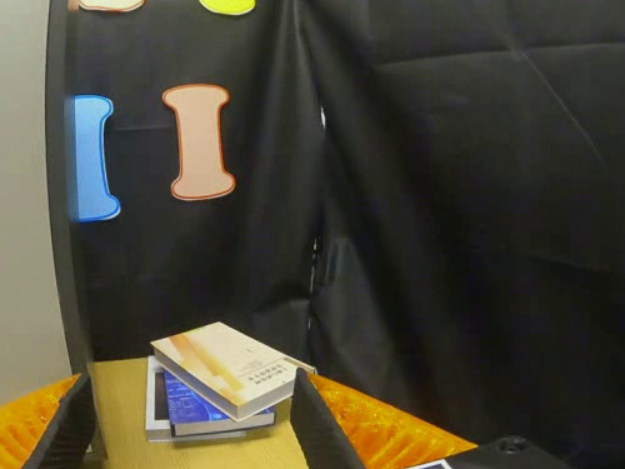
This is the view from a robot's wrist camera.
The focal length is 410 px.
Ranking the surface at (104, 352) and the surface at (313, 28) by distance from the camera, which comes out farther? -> the surface at (313, 28)
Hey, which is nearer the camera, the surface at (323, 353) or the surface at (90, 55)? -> the surface at (90, 55)
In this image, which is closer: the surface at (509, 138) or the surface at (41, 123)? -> the surface at (41, 123)
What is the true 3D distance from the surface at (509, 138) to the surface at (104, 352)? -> ~1.061 metres
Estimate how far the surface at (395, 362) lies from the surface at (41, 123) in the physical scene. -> ~0.983 metres
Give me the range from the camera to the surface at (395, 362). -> ~0.993 metres
